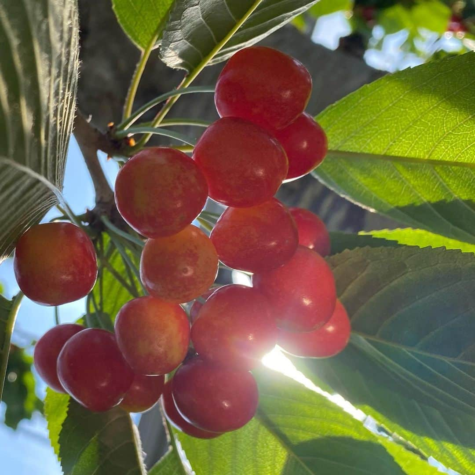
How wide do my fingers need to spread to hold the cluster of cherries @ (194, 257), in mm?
about 82 mm
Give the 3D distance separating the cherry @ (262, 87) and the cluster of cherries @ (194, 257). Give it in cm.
about 4.5 cm
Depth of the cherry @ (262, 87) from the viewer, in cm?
about 19.0 cm
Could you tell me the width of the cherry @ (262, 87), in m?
about 0.023 m
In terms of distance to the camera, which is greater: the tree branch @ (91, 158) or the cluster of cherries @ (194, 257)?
the tree branch
